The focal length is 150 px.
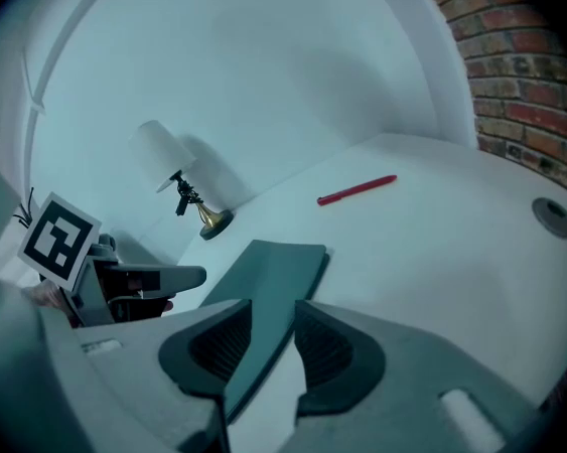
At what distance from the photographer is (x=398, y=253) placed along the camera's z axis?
0.460 ft

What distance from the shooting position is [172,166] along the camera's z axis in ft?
1.05

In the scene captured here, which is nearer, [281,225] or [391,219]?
[391,219]

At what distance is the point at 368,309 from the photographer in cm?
11.8

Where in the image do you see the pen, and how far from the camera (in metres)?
(356, 191), 0.251 metres

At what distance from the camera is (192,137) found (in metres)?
0.41

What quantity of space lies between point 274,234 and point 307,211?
76 mm

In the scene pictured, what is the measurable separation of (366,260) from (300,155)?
0.41 m

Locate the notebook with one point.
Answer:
(276, 273)

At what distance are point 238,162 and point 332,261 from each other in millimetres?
441

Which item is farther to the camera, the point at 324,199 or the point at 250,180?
the point at 250,180

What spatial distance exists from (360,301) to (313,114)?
49.9 cm

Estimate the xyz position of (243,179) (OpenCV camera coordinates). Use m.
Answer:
(-0.139, -0.163, 0.500)

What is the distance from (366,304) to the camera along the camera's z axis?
0.400 ft

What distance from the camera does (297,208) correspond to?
316 millimetres

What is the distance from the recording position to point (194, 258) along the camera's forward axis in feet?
1.29

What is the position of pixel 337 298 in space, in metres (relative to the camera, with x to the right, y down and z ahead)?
(0.054, 0.071, 0.140)

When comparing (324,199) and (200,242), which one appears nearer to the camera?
(324,199)

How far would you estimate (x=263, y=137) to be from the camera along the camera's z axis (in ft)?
1.42
